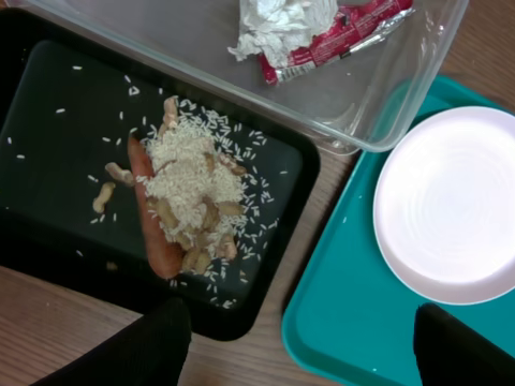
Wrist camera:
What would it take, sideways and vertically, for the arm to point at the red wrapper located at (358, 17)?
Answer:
5 cm to the right, then 8 cm up
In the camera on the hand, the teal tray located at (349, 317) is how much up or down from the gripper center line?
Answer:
19 cm down
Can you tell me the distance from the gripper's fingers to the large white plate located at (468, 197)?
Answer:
30 cm
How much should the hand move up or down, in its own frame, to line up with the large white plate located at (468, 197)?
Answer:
8 cm down
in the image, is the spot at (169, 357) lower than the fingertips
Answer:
yes
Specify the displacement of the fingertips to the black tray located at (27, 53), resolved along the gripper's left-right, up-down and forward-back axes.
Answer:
23 cm to the left, then 5 cm up, then 24 cm forward
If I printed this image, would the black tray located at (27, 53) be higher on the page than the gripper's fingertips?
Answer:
yes
